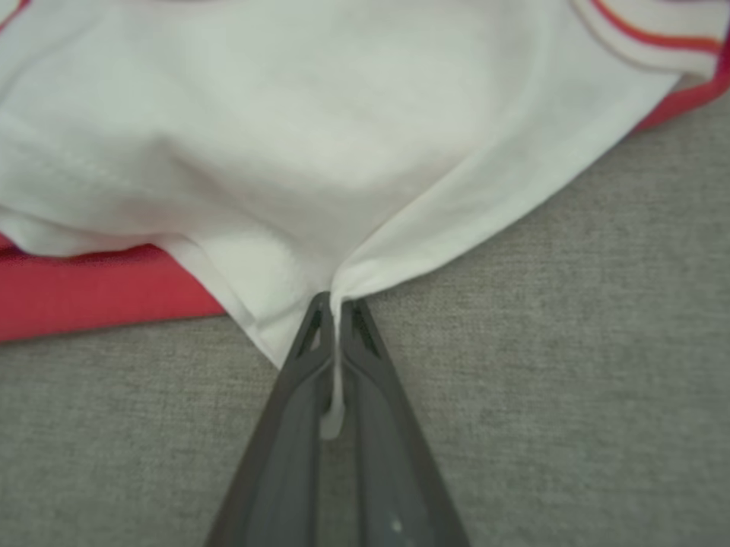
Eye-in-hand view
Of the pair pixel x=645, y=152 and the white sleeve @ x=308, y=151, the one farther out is pixel x=645, y=152.
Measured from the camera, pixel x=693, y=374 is 8.8 centimeters away.
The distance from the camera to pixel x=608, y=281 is 9.5 centimeters.
